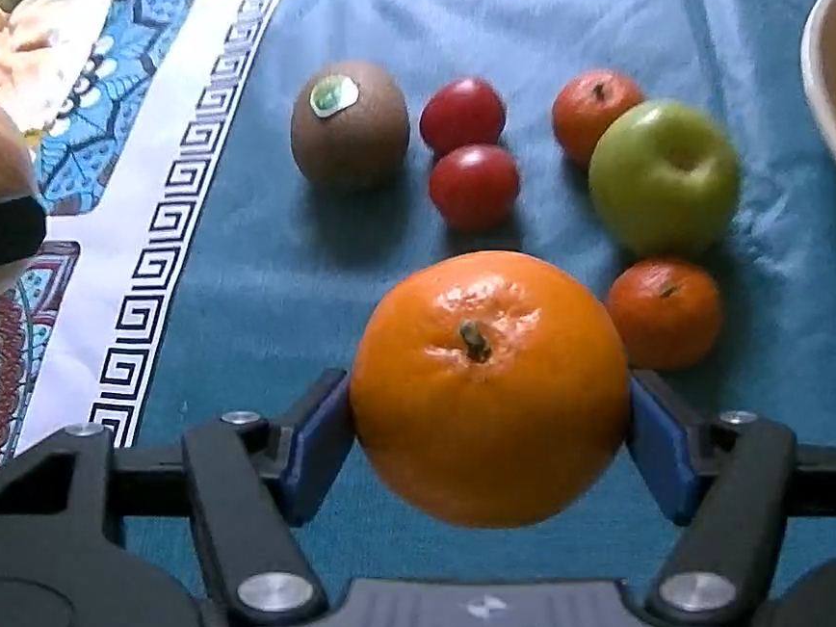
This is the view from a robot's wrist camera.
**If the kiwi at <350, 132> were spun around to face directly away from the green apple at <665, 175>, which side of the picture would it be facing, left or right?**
left

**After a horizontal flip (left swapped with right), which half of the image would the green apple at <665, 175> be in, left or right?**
left

